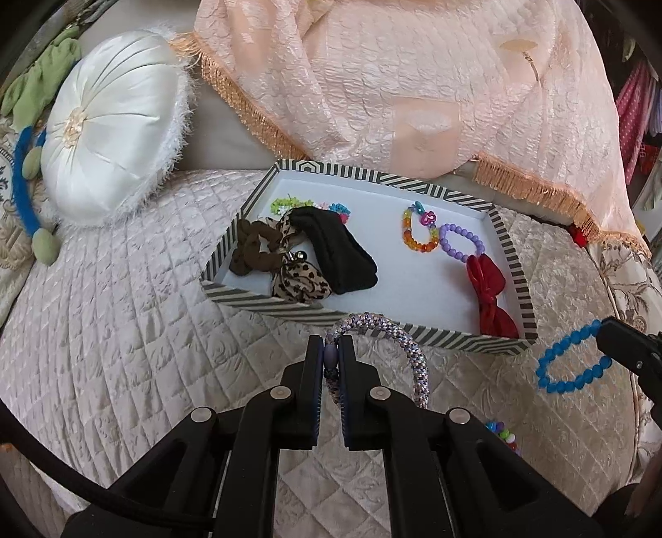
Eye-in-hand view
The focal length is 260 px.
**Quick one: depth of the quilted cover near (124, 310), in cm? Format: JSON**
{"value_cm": 21.6}

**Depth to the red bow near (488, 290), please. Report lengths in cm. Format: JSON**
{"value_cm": 23.4}

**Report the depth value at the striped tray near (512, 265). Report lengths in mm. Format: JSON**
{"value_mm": 259}

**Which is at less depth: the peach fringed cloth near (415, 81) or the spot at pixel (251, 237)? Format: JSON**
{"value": "spot at pixel (251, 237)"}

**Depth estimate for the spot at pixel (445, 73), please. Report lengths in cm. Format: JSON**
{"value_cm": 26.5}

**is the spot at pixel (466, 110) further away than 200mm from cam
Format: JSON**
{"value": true}

